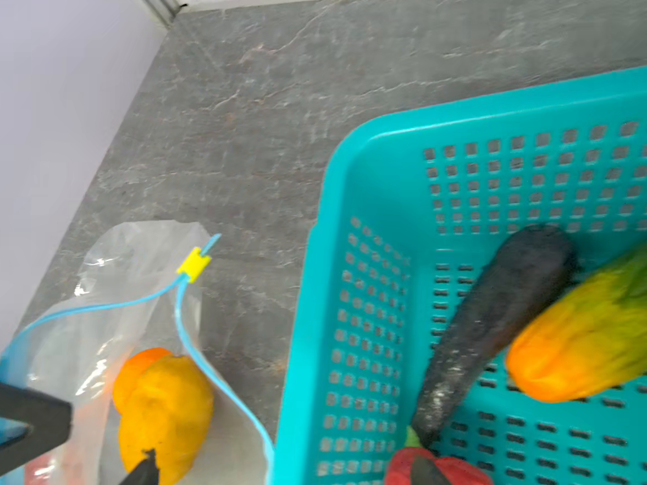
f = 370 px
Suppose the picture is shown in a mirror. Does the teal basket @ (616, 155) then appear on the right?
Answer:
no
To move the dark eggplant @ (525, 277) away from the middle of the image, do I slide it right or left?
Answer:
right
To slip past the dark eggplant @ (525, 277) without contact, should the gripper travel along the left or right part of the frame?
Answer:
left
